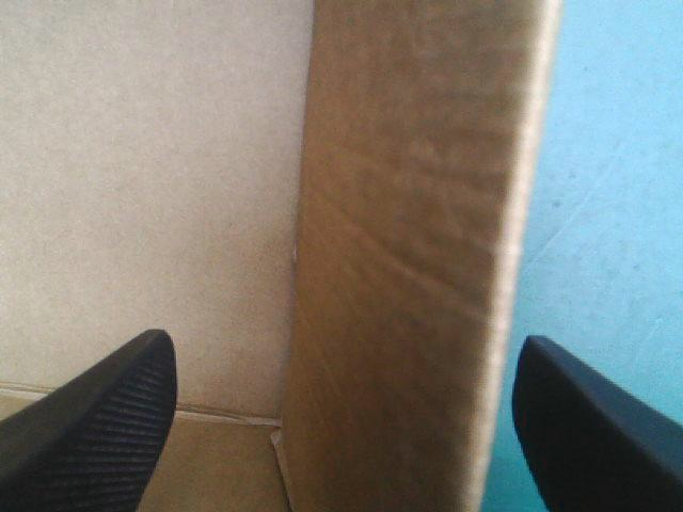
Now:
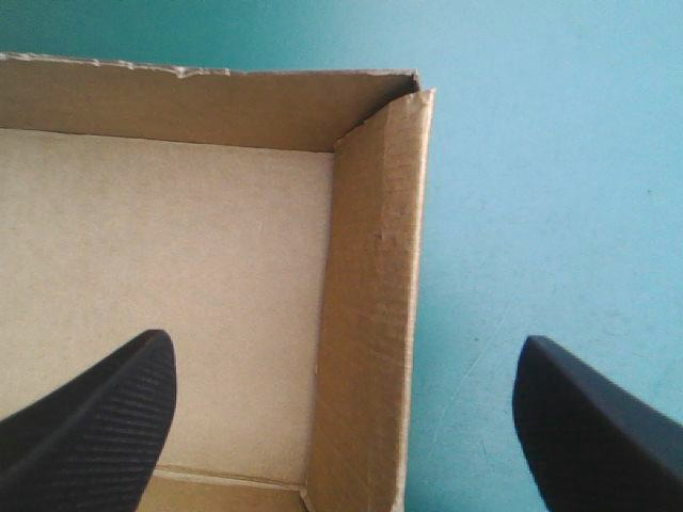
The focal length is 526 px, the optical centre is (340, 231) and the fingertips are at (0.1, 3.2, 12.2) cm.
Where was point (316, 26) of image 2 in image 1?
out of view
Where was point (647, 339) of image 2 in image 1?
out of view
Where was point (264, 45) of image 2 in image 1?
out of view
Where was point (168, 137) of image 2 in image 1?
out of view
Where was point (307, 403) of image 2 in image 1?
[278, 304]
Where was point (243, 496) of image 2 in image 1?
[179, 436]
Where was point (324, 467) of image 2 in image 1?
[303, 424]
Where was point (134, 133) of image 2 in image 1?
out of view
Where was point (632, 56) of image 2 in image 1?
out of view
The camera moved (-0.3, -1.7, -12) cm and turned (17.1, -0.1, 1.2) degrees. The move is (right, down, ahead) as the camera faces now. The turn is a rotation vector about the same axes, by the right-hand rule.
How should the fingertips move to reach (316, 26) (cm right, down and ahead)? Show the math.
Match in image 1: out of view, so can't triangulate
Depth ≈ 29.3 cm
Right of the camera = (x − centre x) × depth ÷ focal length = (316 − 340) × 29.3 ÷ 526 = -1.3 cm
Down from the camera = (y − centre y) × depth ÷ focal length = (26 − 231) × 29.3 ÷ 526 = -11.4 cm
From the fingertips = (right, down, depth) − fingertips = (-1.3, -11.4, 29.3) − (0.1, 3.2, 12.2) = (-1.4, -14.6, 17.1) cm
Between the fingers? no
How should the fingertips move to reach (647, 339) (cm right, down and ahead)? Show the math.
Match in image 1: out of view, so can't triangulate
Depth ≈ 27.2 cm
Right of the camera ≈ 15.7 cm
Down from the camera ≈ 5.5 cm
From the fingertips = (right, down, depth) − fingertips = (15.7, 5.5, 27.2) − (0.1, 3.2, 12.2) = (15.6, 2.3, 15.0) cm
Between the fingers? no
